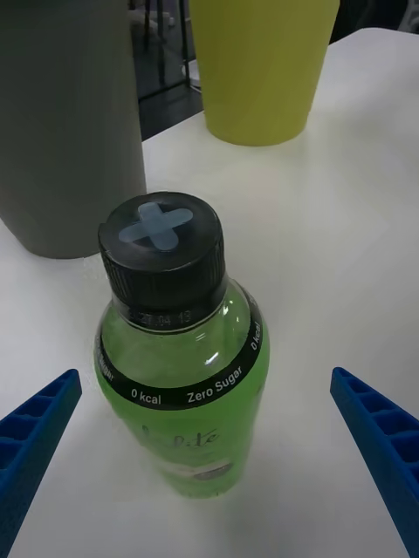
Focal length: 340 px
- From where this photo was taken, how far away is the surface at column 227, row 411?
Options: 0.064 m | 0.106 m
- 0.106 m
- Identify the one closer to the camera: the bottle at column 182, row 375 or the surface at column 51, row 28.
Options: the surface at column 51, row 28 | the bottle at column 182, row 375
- the bottle at column 182, row 375
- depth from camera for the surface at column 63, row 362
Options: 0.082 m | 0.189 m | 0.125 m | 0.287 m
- 0.287 m
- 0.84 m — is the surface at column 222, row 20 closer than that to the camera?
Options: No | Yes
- Yes
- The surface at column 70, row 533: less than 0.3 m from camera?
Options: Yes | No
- Yes
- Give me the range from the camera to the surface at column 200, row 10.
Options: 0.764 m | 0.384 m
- 0.384 m
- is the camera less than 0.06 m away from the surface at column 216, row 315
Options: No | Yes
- No
